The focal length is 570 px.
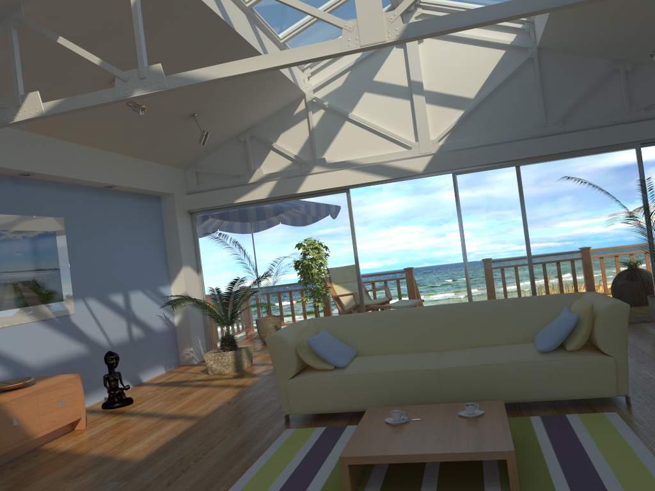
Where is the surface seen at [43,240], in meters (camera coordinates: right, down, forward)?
(-2.60, -0.05, 5.20)

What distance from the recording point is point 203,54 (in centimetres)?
514

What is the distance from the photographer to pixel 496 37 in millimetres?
6688

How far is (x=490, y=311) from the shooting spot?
4.38 meters

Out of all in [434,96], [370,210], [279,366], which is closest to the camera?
[279,366]

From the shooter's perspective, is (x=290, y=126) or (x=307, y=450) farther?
(x=290, y=126)

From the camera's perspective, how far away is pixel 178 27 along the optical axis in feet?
15.0

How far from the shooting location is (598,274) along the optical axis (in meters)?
6.43

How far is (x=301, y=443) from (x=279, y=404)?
3.68 ft

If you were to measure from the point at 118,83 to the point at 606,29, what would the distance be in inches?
186

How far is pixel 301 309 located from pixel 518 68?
3.93 m

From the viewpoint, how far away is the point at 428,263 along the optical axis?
43.9 ft

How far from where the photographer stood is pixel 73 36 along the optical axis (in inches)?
160

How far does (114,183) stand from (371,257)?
821 cm

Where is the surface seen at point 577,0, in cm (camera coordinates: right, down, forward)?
(122, -120, 277)

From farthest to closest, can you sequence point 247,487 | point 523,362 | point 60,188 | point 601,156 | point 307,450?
point 601,156
point 60,188
point 523,362
point 307,450
point 247,487

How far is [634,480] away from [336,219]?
16.6 ft

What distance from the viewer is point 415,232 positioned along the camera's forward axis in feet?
44.1

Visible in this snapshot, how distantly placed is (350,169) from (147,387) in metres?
3.45

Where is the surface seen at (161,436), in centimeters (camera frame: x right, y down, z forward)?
(-121, 140, 414)

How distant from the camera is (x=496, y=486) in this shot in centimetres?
260

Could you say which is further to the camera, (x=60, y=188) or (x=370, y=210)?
(x=370, y=210)

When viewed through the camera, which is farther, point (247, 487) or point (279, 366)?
point (279, 366)
